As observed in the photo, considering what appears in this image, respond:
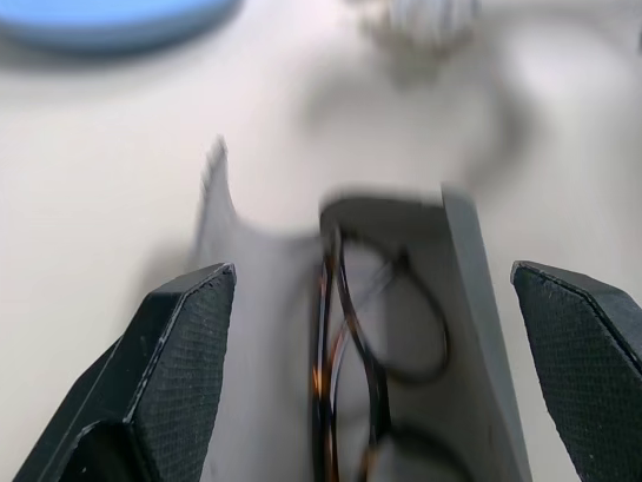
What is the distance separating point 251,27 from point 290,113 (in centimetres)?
8.3

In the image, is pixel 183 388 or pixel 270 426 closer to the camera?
pixel 183 388

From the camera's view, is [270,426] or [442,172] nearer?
[270,426]

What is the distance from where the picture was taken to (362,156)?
8.42 inches

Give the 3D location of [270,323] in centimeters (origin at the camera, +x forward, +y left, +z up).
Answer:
(16.6, 1.8, -2.9)

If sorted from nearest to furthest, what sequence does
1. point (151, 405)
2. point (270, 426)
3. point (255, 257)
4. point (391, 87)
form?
point (151, 405) < point (270, 426) < point (255, 257) < point (391, 87)

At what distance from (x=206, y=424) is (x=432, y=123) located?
0.617 ft

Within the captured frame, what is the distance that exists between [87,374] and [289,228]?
12.8 centimetres

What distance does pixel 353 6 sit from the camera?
0.291 meters

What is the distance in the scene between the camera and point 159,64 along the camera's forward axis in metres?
0.256

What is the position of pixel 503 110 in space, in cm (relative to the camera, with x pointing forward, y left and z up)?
(23.4, -9.3, 6.7)

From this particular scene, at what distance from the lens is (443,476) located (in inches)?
5.38

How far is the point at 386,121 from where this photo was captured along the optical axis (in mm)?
229

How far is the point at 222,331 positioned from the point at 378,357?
76 mm

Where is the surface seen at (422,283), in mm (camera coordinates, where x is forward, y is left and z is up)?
(173, -38, -16)

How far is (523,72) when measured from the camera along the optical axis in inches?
9.91

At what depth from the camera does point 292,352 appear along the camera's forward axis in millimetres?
159

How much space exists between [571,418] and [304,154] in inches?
6.34

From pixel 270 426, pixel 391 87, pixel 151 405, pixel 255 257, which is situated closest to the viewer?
pixel 151 405

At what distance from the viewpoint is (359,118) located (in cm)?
23.0

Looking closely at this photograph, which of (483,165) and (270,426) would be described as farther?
(483,165)

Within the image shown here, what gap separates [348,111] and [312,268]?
0.312 feet

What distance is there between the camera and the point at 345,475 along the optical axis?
13.7 centimetres
